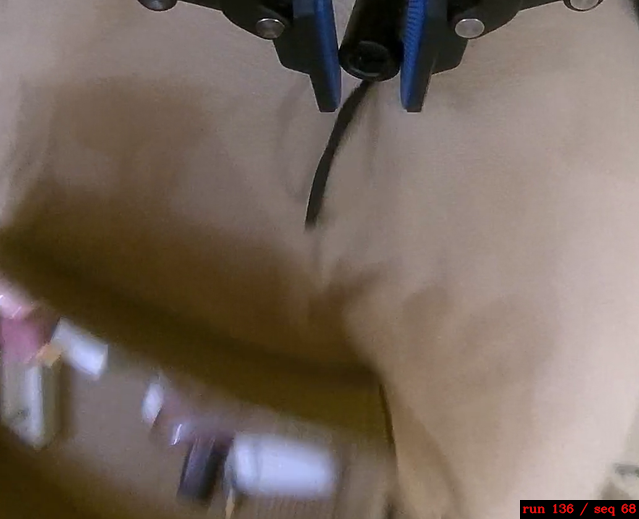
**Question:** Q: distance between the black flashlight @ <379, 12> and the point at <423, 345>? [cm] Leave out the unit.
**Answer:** 14.3

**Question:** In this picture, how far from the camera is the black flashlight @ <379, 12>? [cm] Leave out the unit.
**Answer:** 9.8

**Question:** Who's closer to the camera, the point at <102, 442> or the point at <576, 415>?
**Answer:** point at <576, 415>

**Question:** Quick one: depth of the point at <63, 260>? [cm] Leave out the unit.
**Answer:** 20.9

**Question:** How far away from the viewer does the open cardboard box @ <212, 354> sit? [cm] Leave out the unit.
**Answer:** 16.4

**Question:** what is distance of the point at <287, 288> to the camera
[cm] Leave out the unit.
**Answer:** 18.0

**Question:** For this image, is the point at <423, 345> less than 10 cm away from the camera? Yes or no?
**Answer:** No.

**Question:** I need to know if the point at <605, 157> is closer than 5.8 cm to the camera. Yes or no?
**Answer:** No.

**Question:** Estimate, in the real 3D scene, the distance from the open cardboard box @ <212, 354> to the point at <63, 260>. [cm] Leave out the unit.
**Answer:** 13.2

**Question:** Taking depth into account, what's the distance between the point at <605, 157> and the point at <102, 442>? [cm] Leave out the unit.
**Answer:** 34.3

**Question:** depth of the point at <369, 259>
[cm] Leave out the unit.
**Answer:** 16.9

